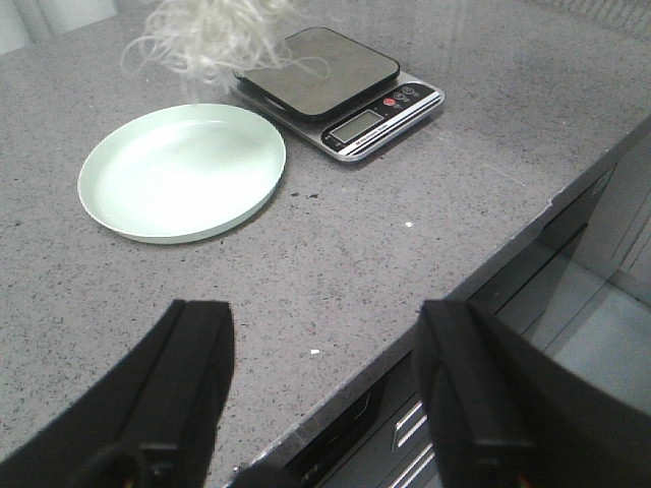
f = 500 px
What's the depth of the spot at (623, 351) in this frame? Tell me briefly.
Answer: Roughly 128.1 cm from the viewpoint.
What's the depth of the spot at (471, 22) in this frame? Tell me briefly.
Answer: Roughly 65.9 cm from the viewpoint.
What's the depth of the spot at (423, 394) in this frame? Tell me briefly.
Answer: Roughly 10.5 cm from the viewpoint.
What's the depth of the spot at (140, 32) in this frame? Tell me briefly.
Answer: Roughly 68.5 cm from the viewpoint.
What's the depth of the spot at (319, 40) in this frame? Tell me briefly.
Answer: Roughly 56.7 cm from the viewpoint.
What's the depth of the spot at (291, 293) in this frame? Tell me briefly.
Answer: Roughly 37.1 cm from the viewpoint.
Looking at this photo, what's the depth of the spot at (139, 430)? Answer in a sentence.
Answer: It's 7.4 cm away.
